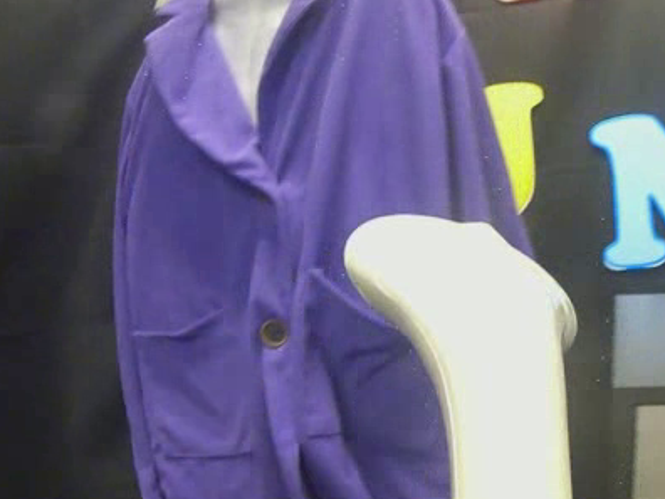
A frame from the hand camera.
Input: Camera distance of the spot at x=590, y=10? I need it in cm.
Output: 84.9 centimetres
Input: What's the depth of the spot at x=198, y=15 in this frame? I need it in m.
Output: 0.499 metres
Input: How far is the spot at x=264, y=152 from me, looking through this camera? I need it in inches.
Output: 17.8 inches
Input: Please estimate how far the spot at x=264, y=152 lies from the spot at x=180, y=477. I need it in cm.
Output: 34.0 centimetres
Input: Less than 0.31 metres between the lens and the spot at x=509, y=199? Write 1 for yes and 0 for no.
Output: 0
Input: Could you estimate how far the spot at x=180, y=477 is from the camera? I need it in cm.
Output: 46.7 centimetres
